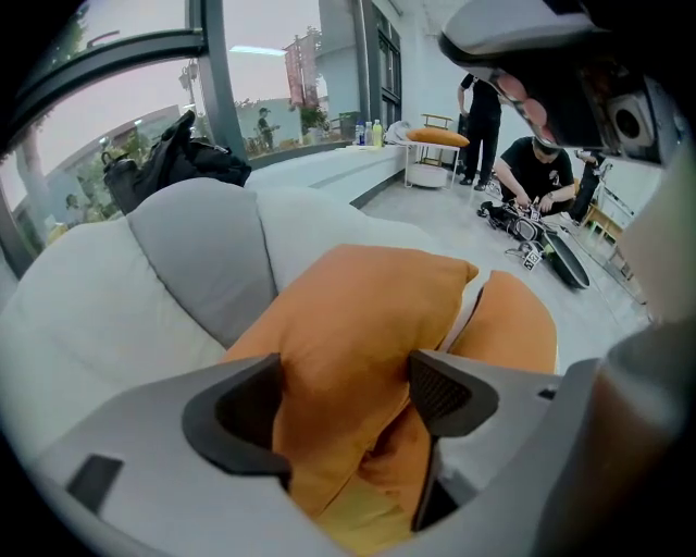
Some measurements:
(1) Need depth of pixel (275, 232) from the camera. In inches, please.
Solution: 11.3 inches
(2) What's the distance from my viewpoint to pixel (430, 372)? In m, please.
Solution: 0.081 metres
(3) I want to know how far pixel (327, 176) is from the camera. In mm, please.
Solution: 706 millimetres
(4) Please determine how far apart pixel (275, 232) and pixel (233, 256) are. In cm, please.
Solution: 8.7 centimetres
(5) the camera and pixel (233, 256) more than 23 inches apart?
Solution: No
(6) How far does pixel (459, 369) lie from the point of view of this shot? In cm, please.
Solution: 6.3 centimetres
